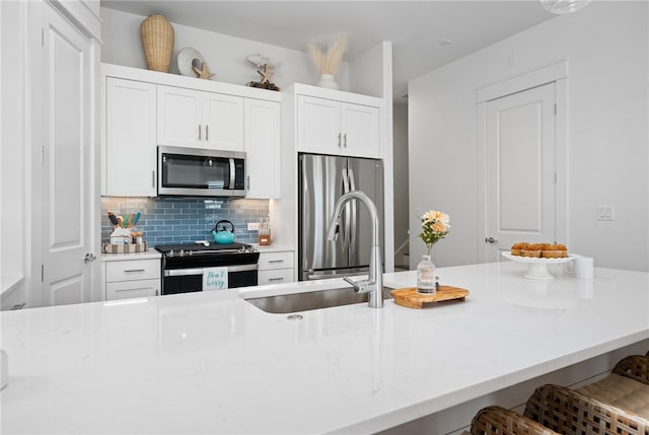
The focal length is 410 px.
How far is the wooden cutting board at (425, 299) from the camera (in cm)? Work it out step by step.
Edges: (393, 299), (468, 293)
Actual size ≈ 26.9 cm
Size in the image = √((468 − 393)² + (299 − 293)²) = 75 px
Depth = focal length × actual size ÷ size in the image = 410 × 26.9 ÷ 75 = 147.1 cm
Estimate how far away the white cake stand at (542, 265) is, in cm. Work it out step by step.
Edges: (500, 254), (575, 259)
Actual size ≈ 35.7 cm
Size in the image = √((575 − 500)² + (259 − 254)²) = 75 px
Depth = focal length × actual size ÷ size in the image = 410 × 35.7 ÷ 75 = 195.2 cm
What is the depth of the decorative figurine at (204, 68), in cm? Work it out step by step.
Edges: (194, 59), (208, 80)
Actual size ≈ 21.7 cm
Size in the image = √((208 − 194)² + (80 − 59)²) = 25 px
Depth = focal length × actual size ÷ size in the image = 410 × 21.7 ÷ 25 = 355.9 cm
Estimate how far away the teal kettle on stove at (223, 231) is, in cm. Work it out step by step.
Edges: (223, 219), (223, 244)
Actual size ≈ 22.8 cm
Size in the image = 244 − 219 = 25 px
Depth = focal length × actual size ÷ size in the image = 410 × 22.8 ÷ 25 = 373.9 cm
